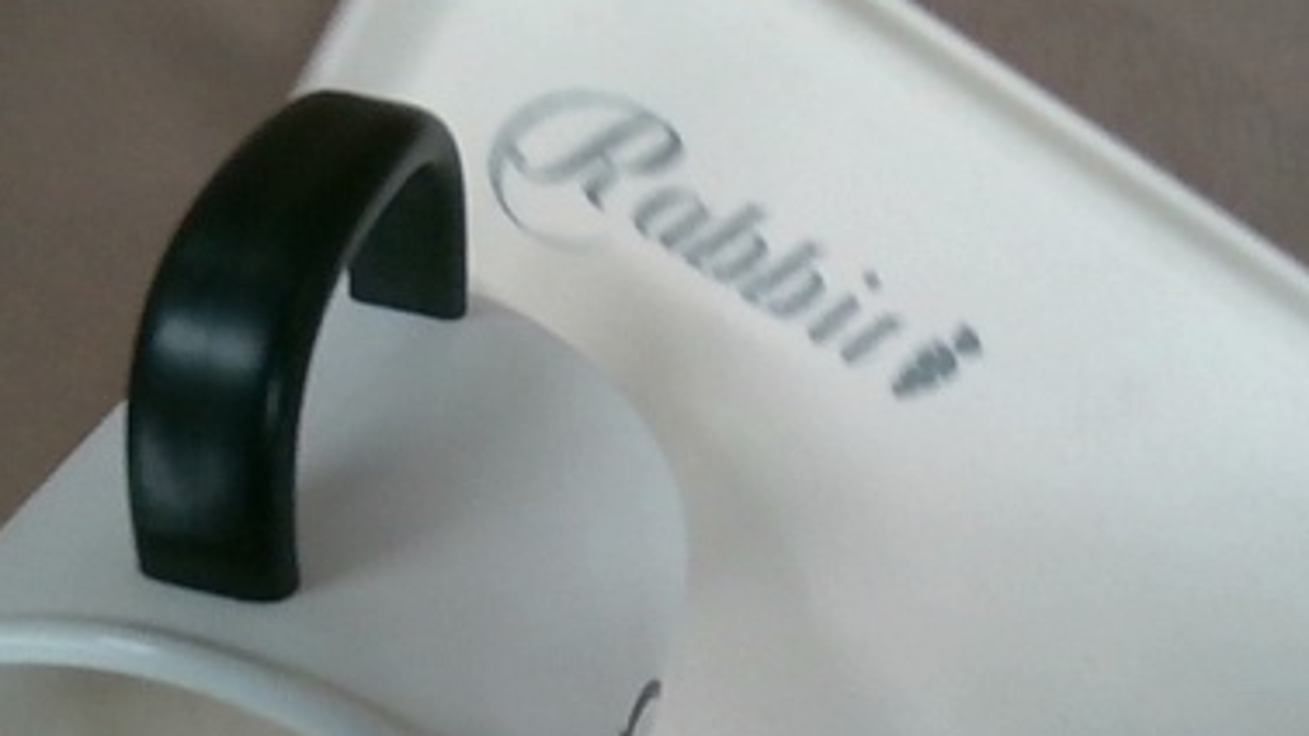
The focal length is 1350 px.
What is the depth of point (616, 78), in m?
0.215
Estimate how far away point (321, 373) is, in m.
0.161
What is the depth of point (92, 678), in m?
0.188
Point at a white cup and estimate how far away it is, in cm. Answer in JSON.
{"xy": [383, 626], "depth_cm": 13.5}
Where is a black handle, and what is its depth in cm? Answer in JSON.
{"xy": [262, 335], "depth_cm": 11.6}
